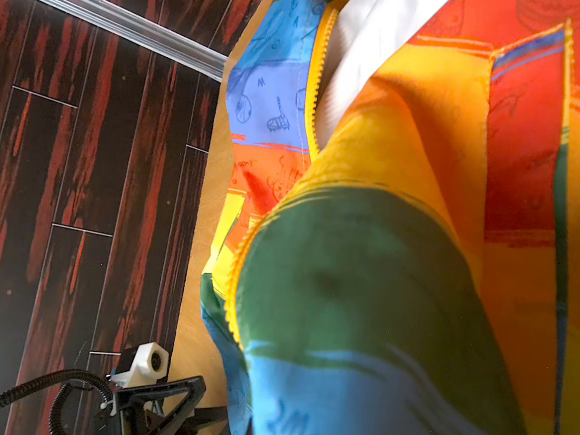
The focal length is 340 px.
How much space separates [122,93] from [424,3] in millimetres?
709

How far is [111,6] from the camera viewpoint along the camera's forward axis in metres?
0.70

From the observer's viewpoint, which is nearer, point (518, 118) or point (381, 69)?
point (518, 118)

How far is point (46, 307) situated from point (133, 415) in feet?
1.65

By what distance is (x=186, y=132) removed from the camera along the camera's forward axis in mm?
791

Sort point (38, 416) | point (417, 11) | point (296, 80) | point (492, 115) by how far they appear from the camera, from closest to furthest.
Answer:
point (492, 115)
point (417, 11)
point (296, 80)
point (38, 416)

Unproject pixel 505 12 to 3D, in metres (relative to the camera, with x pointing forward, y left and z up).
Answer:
(0.129, -0.076, 0.068)

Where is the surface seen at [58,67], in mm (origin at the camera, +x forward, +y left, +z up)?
(674, 475, 285)

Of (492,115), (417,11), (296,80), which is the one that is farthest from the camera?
(296,80)

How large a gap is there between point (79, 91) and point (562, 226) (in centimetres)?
82.0

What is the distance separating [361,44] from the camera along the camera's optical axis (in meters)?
0.22

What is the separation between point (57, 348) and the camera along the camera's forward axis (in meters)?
0.62

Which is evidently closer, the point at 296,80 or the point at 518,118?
the point at 518,118

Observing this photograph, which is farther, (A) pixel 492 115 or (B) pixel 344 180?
(A) pixel 492 115

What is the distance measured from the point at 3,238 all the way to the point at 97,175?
0.20 m

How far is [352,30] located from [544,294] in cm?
18.3

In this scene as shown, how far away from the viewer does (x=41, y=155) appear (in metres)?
0.64

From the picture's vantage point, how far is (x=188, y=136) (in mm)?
792

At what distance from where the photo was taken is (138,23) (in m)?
0.72

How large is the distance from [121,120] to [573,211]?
79.1 centimetres

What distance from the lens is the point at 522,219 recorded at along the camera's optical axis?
0.387 ft

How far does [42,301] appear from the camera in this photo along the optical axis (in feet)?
2.03

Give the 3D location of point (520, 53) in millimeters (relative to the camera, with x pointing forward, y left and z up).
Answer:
(124, -78, 52)
